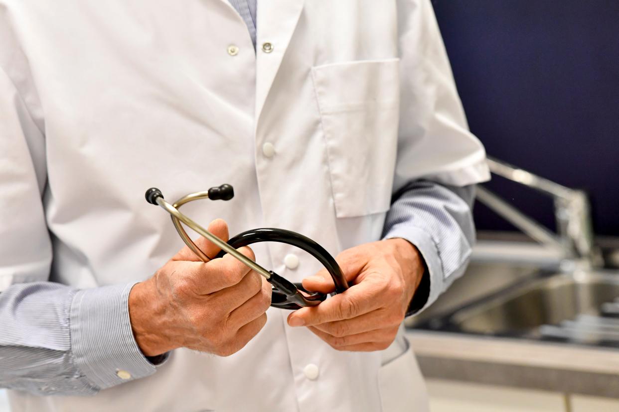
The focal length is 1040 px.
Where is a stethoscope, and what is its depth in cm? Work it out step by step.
Position in the image: (245, 238)
Edge pixels: (147, 190), (340, 292)
Span in the image = √((340 − 147)² + (292 − 190)²) = 218 px
True span ≈ 17.5 cm
Depth = focal length × true span ÷ span in the image = 1040 × 17.5 ÷ 218 = 83.5 cm
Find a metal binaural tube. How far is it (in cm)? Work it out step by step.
Position in the image: (207, 235)
Edge pixels: (156, 198), (268, 278)
Span in the image = √((268 − 156)² + (278 − 198)²) = 138 px
True span ≈ 10.1 cm
Depth = focal length × true span ÷ span in the image = 1040 × 10.1 ÷ 138 = 76.1 cm
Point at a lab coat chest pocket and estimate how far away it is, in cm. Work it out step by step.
Position in the image: (359, 132)
Edge pixels: (357, 61), (363, 214)
Span in the image = √((363 − 357)² + (214 − 61)²) = 153 px
True span ≈ 15.0 cm
Depth = focal length × true span ÷ span in the image = 1040 × 15.0 ÷ 153 = 102.0 cm
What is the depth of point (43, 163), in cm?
93.9
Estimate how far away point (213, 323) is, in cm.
84.2
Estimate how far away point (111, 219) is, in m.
0.941
